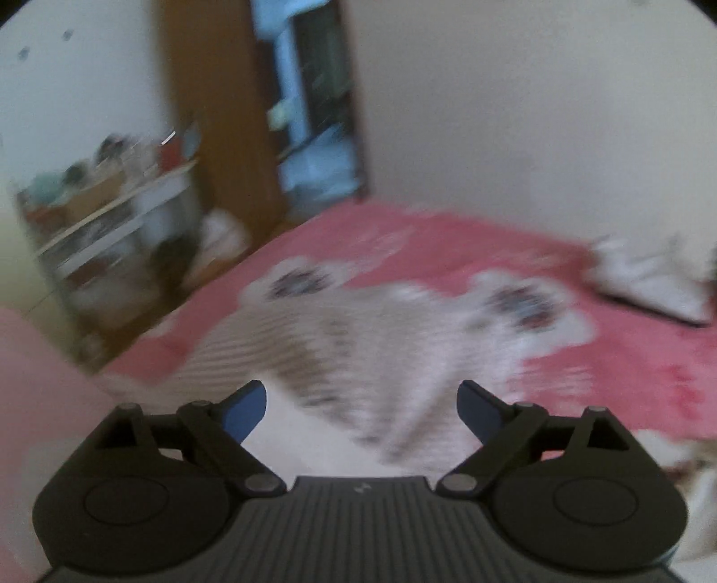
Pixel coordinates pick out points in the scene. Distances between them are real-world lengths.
the spot at (x=253, y=511) to the spot at (x=419, y=457) dist: 294 millimetres.
depth reading for the spot at (x=283, y=120): 2113 millimetres.
depth to the spot at (x=336, y=248): 775 millimetres.
the spot at (x=253, y=511) camera depth: 51 millimetres.
distant one of the spot at (x=419, y=457), the spot at (x=548, y=87): The spot at (x=548, y=87).
